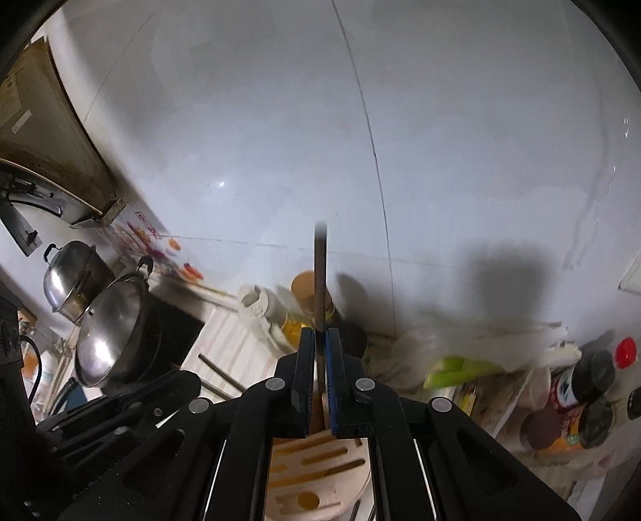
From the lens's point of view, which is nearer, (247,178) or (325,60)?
(325,60)

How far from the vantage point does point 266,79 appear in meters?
0.127

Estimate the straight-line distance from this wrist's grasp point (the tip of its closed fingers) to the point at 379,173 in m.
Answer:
0.117

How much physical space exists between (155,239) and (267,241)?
1.165 feet

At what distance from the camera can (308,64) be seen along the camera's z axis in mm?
110

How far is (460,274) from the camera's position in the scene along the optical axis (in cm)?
20.1

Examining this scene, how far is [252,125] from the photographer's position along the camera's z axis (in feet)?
0.534

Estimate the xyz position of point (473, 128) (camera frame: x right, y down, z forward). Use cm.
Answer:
(8.8, -8.3, 10.4)

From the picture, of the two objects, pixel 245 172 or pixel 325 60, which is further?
pixel 245 172

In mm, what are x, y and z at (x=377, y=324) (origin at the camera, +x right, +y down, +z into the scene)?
(82, 73, 344)

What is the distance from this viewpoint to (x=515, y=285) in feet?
0.580

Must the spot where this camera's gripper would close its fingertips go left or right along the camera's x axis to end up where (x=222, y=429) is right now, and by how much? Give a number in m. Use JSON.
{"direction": "left", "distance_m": 0.031}

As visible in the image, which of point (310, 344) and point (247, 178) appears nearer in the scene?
point (310, 344)

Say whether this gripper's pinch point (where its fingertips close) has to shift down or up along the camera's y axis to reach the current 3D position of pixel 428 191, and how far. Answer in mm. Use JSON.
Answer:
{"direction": "up", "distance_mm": 93}

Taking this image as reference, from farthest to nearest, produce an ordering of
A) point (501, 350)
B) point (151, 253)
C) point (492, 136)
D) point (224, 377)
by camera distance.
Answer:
1. point (151, 253)
2. point (224, 377)
3. point (501, 350)
4. point (492, 136)

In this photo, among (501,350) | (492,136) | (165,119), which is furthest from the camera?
(501,350)

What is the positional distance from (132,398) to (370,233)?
0.216 metres

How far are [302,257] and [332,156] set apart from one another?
14.1 centimetres

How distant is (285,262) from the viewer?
308 millimetres

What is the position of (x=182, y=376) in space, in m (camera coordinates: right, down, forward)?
(-0.083, 0.063, 0.123)

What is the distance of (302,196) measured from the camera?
8.17 inches

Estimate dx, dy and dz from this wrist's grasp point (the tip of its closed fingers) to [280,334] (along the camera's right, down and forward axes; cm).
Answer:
(-5.4, 4.4, 18.6)

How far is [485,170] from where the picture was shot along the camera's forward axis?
0.120 meters

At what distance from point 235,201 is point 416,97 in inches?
8.14

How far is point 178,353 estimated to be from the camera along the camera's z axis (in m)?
0.514

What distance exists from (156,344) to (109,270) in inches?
18.47

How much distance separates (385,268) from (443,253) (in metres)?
0.064
